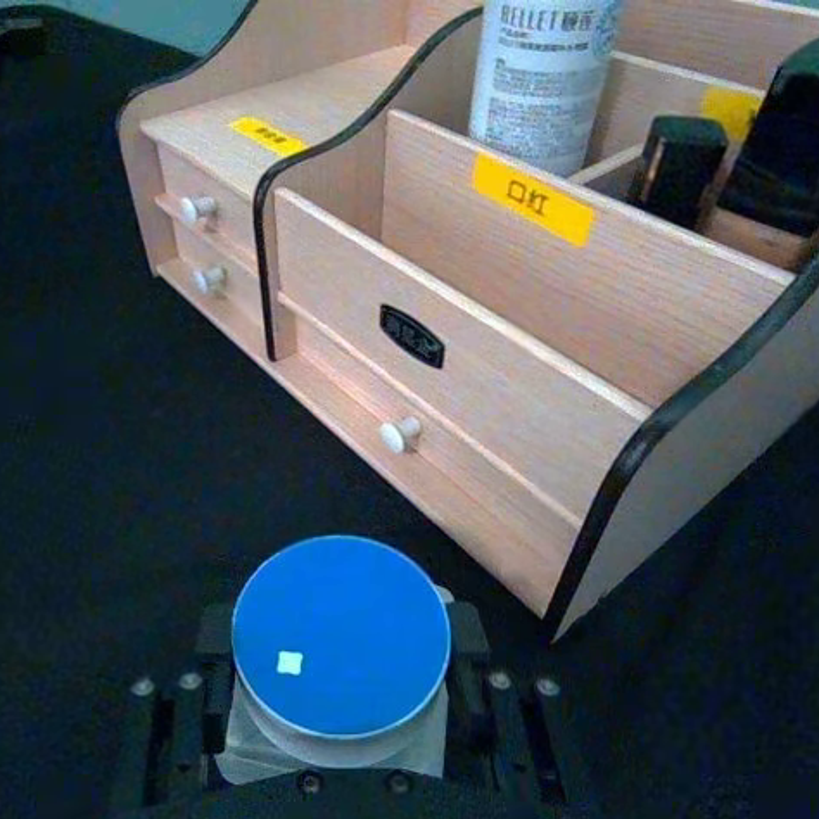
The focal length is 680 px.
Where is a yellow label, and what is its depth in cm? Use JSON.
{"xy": [533, 199], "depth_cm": 23.0}
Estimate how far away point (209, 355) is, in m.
0.333
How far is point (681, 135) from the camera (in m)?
0.201
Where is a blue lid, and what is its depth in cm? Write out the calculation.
Pixel: (341, 629)
Edges: (234, 638), (450, 638)
Span in pixels = 450 − 234 = 216 px
Physical span ≈ 4.5 cm
Distance = focal length × physical span / span in pixels = 680 × 4.5 / 216 = 14.2 cm
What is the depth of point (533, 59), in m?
0.219
